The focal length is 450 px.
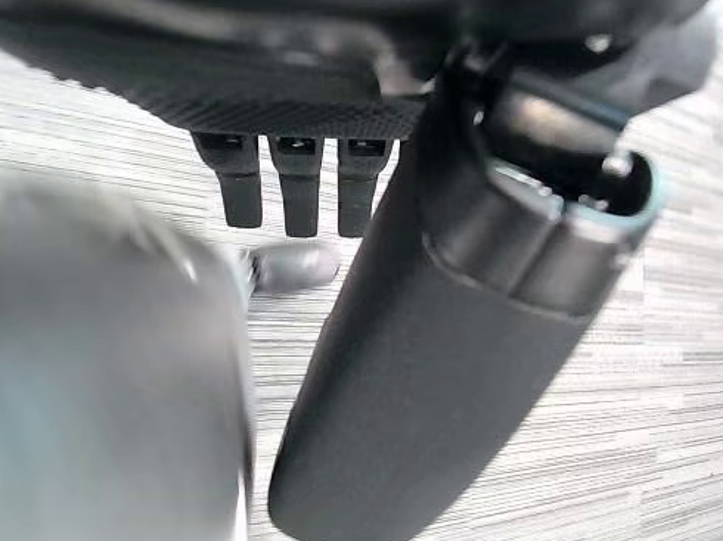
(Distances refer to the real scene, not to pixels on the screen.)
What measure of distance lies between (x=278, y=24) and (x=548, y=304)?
0.043 metres

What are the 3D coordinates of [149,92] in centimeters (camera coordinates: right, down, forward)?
(-3.0, -2.5, 6.3)

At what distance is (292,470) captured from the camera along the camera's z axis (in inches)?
2.73

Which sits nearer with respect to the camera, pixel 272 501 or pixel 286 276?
pixel 272 501

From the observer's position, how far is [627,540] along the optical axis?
0.924 m

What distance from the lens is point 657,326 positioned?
104.9cm

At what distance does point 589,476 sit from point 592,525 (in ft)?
0.302

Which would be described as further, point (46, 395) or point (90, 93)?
point (90, 93)

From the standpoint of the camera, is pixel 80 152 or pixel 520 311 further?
pixel 80 152

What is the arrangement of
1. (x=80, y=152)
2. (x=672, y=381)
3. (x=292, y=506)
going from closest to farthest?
(x=292, y=506), (x=80, y=152), (x=672, y=381)

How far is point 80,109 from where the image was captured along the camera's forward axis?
1.745ft

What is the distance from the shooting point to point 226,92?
63 millimetres

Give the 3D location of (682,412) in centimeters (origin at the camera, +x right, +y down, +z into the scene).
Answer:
(73.8, 32.8, 106.2)

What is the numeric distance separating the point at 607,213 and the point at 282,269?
57.7 centimetres

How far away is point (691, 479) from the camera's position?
1054 mm

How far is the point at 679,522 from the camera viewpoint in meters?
1.014

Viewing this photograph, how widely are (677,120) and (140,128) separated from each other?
4.164 ft

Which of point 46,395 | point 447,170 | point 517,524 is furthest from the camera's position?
point 517,524

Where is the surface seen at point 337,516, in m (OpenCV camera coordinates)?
(-0.004, 0.039, 0.070)

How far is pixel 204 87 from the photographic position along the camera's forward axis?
6.1cm

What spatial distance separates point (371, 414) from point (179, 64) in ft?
0.168

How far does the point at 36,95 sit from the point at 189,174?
188 millimetres

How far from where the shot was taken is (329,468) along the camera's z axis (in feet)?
0.215
